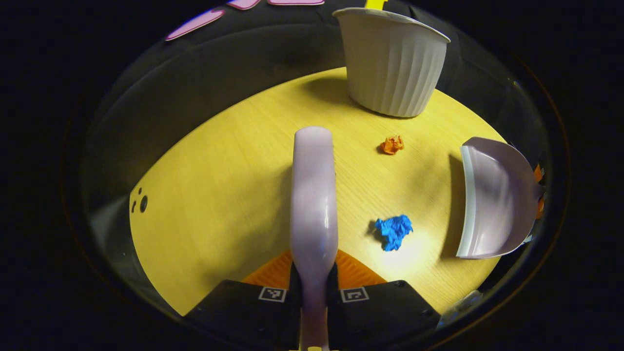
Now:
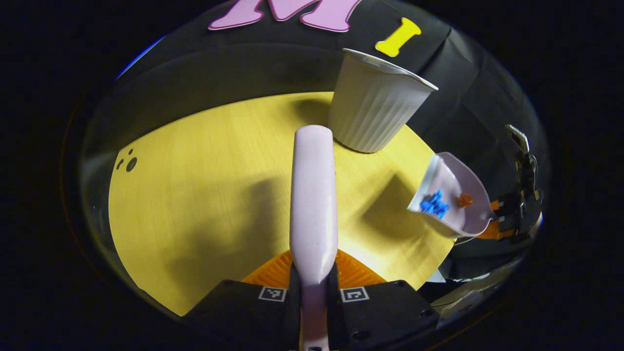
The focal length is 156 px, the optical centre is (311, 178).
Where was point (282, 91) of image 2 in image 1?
[285, 79]
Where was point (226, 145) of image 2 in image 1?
[242, 154]
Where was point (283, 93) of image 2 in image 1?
[287, 80]
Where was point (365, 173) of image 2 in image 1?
[428, 146]
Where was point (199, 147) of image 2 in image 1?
[207, 168]
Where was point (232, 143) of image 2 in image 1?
[250, 149]
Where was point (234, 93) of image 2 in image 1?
[229, 93]
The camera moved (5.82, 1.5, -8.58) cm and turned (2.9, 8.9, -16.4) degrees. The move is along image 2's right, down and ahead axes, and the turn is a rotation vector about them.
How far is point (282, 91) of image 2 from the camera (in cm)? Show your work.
In image 1: (285, 79)
Lens distortion: too large to triangulate
Estimated depth ≈ 41.8 cm
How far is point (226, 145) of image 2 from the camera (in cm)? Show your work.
In image 1: (242, 154)
Lens distortion: too large to triangulate
Estimated depth ≈ 29.7 cm
